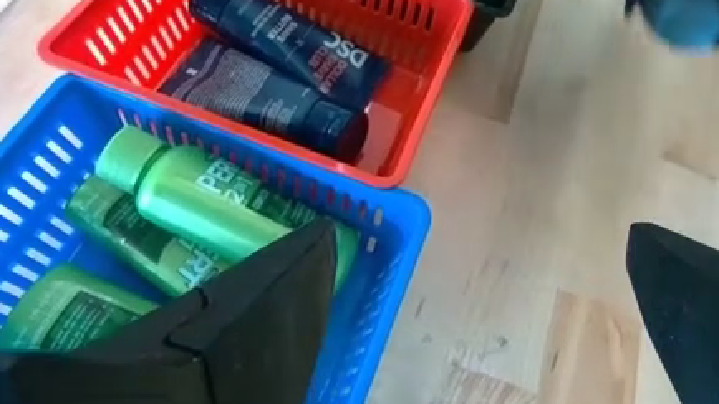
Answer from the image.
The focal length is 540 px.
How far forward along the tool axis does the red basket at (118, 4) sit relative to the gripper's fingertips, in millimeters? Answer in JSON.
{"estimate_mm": 163}
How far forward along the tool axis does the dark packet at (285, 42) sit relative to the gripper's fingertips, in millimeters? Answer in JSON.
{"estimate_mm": 192}
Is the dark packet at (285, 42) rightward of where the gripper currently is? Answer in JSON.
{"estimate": false}
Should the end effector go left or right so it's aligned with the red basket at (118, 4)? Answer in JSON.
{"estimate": "left"}
